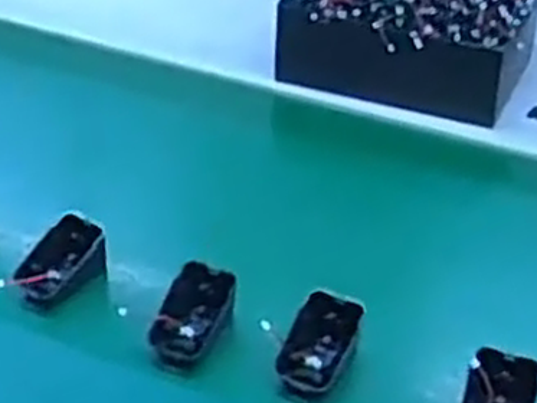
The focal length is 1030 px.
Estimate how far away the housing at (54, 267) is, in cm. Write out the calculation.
Endpoints: (18, 290), (103, 233)
Actual span ≈ 7.6 cm
Apparent span = √((103 - 18)² + (290 - 233)²) = 102 px
Distance = focal length · actual span / apparent span = 1030 · 7.6 / 102 = 76.7 cm
